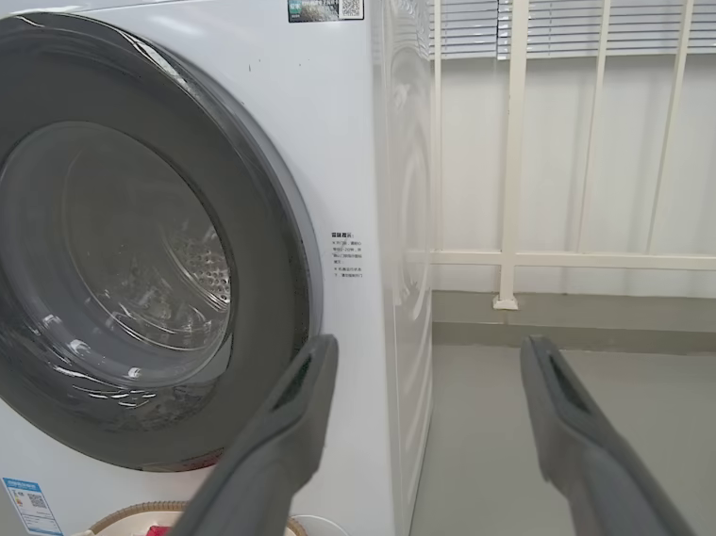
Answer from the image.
is the white railing at <707, 261> further away than 3 meters from cam
a) Yes
b) No
Answer: b) No
Please determine how far apart the white railing at <707, 261> and point <304, 39> are.
a) 2.00 meters
b) 1.33 meters
Answer: b) 1.33 meters
How far does the camera sit from point <489, 152>?
a) 1.00 meters
b) 1.42 meters
Answer: b) 1.42 meters
